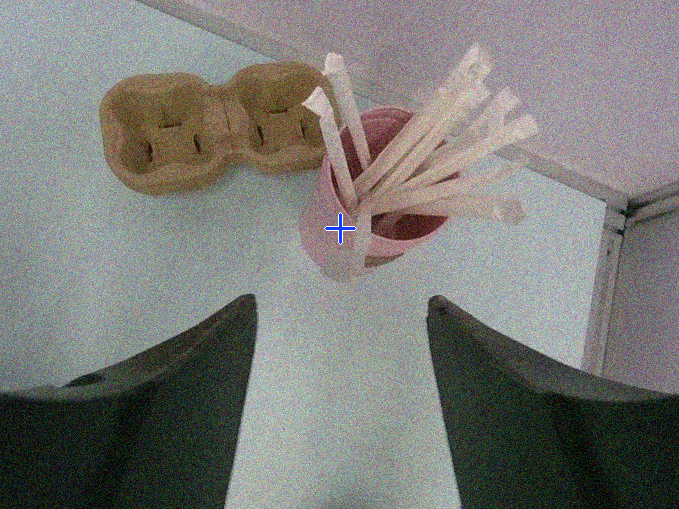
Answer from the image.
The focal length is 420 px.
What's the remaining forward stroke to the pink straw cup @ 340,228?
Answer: 136 millimeters.
